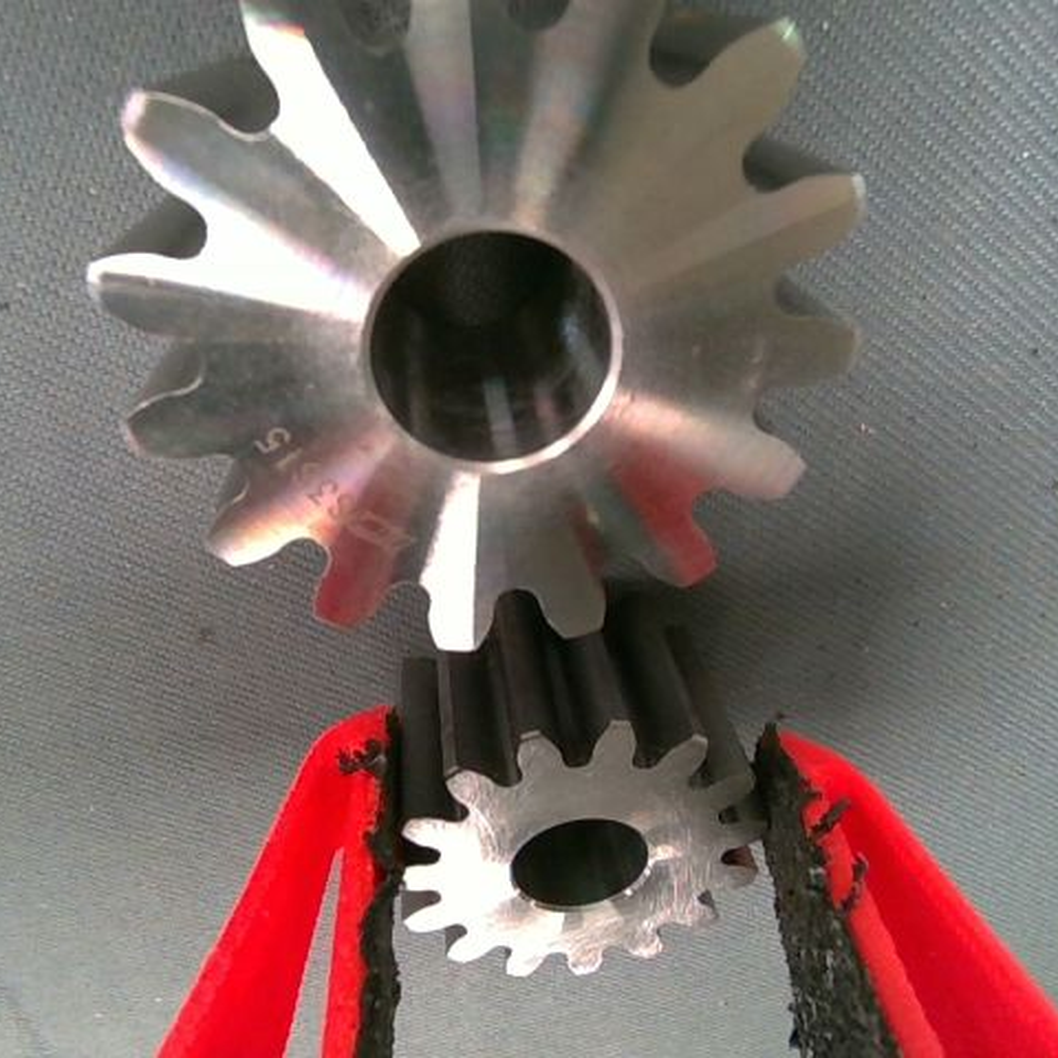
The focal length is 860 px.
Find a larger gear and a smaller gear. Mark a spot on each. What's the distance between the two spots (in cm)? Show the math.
Larger gear: pixel (481, 331), depth ≈ 8.4 cm
Smaller gear: pixel (580, 847), depth ≈ 9.7 cm
Offset across the image ≈ 5.6 cm
Depth offset = 9.7 − 8.4 = 1.3 cm
Distance = √(offset across the image² + depth offset²) = √(5.6² + 1.3²) = 5.7 cm
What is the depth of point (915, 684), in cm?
12.2
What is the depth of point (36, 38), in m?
0.071
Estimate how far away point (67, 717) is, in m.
0.110
